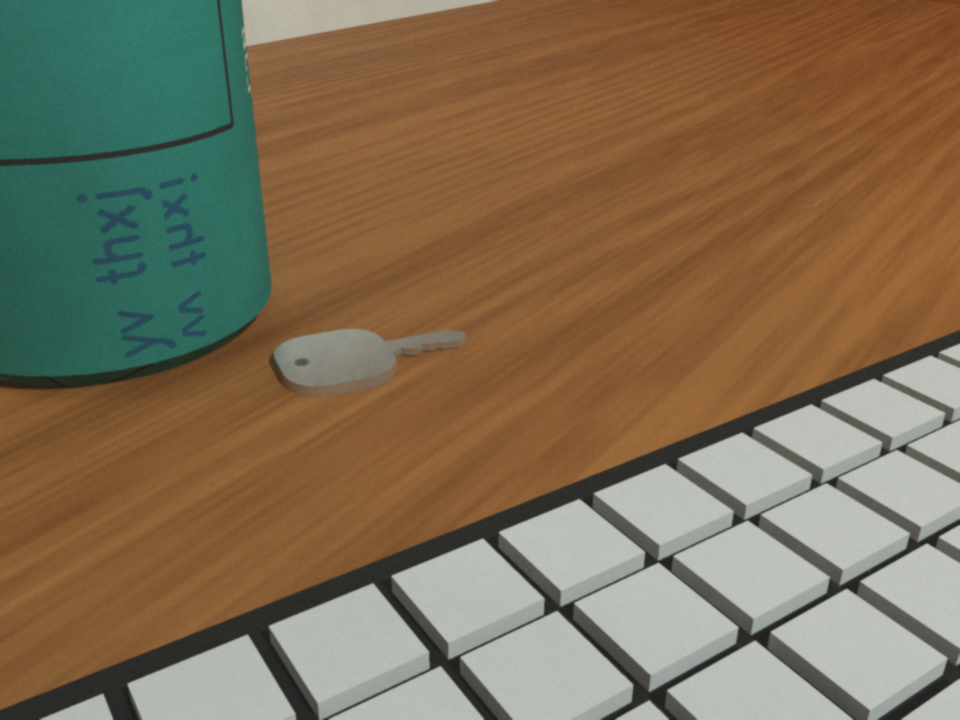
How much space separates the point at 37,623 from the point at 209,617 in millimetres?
28

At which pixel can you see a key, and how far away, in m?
(349, 359), 0.229 m

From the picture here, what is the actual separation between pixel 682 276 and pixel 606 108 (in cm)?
21.6

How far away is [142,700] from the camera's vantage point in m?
0.118

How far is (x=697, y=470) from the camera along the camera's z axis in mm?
164

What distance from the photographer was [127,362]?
218 mm

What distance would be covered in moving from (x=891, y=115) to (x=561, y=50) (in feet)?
0.751

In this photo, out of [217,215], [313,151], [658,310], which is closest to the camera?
[217,215]

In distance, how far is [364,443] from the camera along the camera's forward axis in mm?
202

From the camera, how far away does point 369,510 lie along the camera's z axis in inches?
7.13

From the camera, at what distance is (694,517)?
0.152m

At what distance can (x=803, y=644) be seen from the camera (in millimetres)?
127

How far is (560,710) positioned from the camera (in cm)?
11.7

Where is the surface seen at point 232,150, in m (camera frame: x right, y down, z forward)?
(-0.058, -0.049, 0.221)

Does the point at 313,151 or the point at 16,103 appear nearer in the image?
the point at 16,103

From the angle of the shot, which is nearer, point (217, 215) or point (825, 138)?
point (217, 215)

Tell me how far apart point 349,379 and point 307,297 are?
0.056 meters

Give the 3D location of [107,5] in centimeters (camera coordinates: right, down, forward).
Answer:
(-7.3, -6.9, 18.6)
